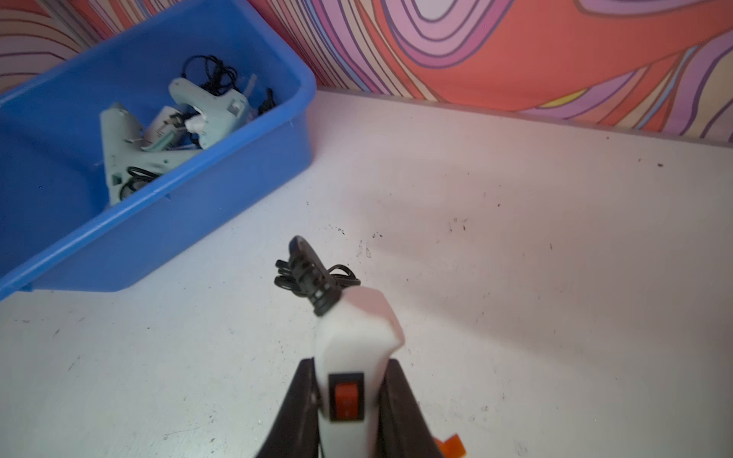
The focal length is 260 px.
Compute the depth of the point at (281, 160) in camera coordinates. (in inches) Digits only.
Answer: 13.5
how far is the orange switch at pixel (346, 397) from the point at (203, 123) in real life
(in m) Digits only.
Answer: 0.393
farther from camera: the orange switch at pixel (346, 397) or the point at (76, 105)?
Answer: point at (76, 105)
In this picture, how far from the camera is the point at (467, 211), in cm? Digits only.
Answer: 33.9
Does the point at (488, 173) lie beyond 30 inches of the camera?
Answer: No
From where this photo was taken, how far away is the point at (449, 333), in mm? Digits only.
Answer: 284
